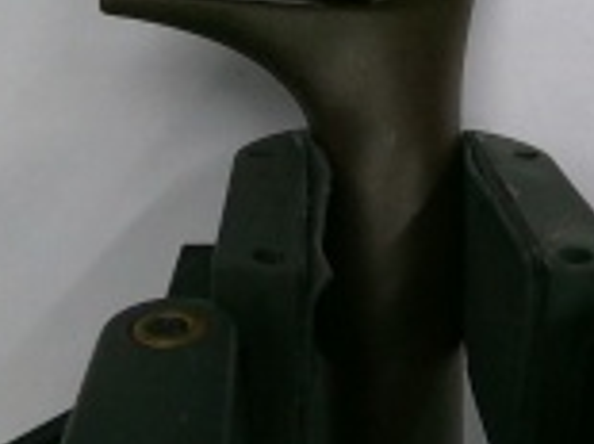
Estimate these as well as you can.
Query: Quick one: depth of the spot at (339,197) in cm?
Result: 9.1
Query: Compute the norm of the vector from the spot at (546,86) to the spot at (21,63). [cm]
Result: 7.0
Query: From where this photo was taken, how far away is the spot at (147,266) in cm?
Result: 10.8
